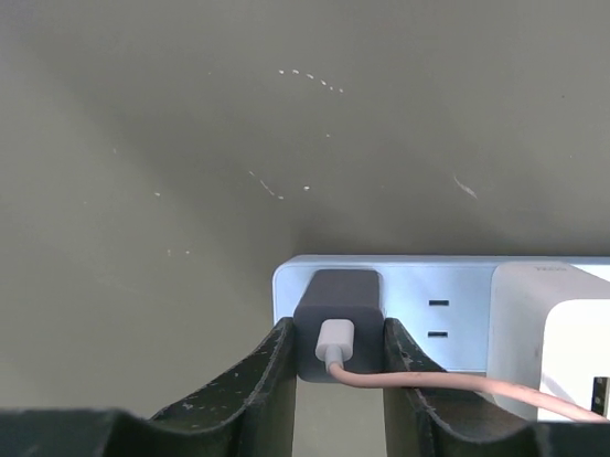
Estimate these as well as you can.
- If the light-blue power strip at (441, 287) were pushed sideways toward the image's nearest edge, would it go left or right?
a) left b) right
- b)
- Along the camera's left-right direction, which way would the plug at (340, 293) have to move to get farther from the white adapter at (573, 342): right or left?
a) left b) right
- a)
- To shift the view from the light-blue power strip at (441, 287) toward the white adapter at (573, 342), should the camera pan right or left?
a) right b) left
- a)
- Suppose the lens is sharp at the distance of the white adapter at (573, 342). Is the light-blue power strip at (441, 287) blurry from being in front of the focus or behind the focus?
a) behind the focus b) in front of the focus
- a)
